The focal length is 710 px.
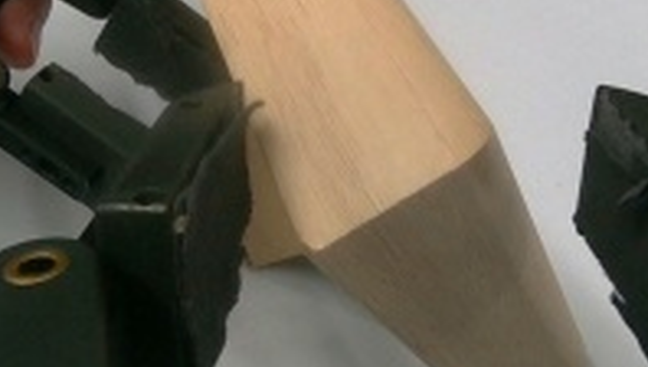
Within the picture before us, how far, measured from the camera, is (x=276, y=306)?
212 mm

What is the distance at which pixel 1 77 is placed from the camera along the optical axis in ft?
0.46

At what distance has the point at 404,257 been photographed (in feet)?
0.33

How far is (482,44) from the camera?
28.0 centimetres

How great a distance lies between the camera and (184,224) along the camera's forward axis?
0.226 feet

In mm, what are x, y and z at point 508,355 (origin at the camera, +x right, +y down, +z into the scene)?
(37, 34, 147)

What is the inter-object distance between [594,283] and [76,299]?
18.2cm

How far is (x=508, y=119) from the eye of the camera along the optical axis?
25.5cm

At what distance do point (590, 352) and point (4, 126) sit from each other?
16.0 cm

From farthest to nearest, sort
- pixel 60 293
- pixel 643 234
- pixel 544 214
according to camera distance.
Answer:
pixel 544 214
pixel 643 234
pixel 60 293

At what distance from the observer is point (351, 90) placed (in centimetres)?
10.0

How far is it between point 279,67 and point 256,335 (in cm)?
11.6

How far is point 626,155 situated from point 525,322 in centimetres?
5.9

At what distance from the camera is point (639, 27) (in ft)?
0.93

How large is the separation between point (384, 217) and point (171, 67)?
0.10m

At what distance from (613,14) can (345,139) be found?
9.22 inches

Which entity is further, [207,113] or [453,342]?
[453,342]

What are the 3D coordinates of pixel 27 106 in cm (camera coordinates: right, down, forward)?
(-6.1, -1.6, 14.6)

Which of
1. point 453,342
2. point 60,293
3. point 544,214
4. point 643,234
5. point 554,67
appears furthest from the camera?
point 554,67

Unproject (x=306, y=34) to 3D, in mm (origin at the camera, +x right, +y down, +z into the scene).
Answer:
(-3, -23, 109)

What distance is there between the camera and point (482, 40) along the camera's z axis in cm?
28.1

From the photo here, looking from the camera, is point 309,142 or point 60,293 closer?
point 60,293
